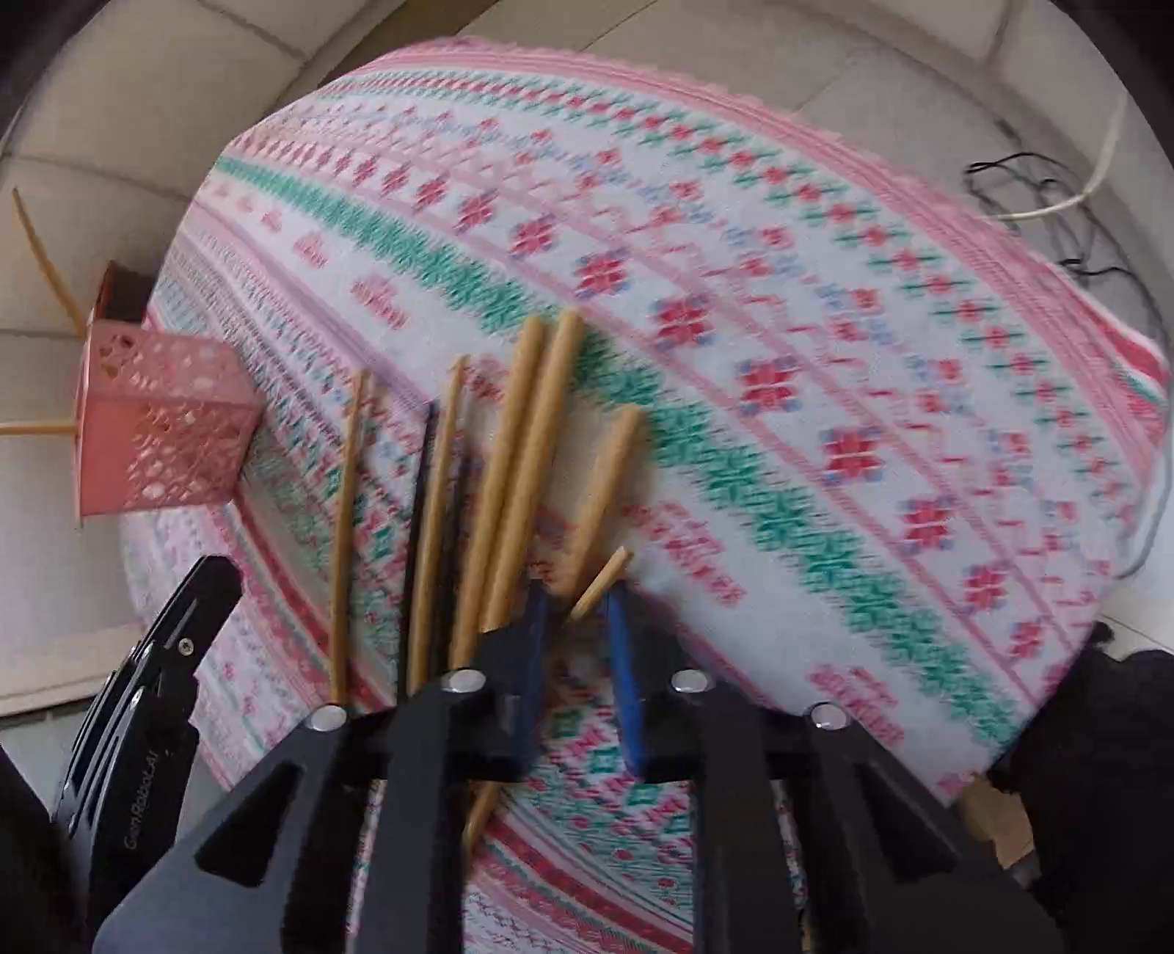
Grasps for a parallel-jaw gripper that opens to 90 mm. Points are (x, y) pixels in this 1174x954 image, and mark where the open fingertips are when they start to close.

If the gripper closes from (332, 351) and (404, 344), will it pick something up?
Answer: No

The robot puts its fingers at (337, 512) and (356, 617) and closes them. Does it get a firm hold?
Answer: No

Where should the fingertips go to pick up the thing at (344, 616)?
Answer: [[315, 553], [382, 579]]

